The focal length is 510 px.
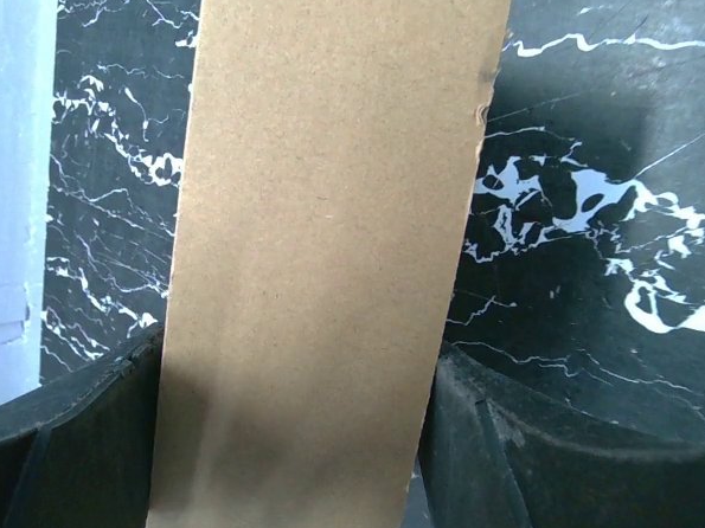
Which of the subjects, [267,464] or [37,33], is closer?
[267,464]

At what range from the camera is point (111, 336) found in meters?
0.436

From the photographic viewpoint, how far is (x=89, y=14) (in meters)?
0.408

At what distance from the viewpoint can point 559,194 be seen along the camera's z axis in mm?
235

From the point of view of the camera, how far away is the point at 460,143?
4.17 inches

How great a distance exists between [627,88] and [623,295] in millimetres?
84

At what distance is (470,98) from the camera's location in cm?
10.5

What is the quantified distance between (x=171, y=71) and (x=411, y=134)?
314mm

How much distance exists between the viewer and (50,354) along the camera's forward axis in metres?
0.502

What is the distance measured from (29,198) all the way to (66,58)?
145mm

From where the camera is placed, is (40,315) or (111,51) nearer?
(111,51)

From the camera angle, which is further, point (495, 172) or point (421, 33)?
point (495, 172)

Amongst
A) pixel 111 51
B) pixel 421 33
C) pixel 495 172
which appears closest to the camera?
pixel 421 33

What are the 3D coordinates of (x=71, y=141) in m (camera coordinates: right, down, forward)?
(-0.256, -0.112, 0.442)

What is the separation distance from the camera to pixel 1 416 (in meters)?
0.076

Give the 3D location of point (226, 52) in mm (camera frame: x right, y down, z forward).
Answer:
(-26, -43, 103)

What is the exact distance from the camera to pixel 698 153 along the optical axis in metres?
0.209

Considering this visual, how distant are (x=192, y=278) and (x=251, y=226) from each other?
0.018 meters

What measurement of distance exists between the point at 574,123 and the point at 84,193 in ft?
1.290

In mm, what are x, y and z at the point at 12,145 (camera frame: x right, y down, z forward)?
(-325, -115, 457)

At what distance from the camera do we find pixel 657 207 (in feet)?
0.712

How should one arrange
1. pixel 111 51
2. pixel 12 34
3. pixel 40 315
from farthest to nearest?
pixel 40 315
pixel 12 34
pixel 111 51
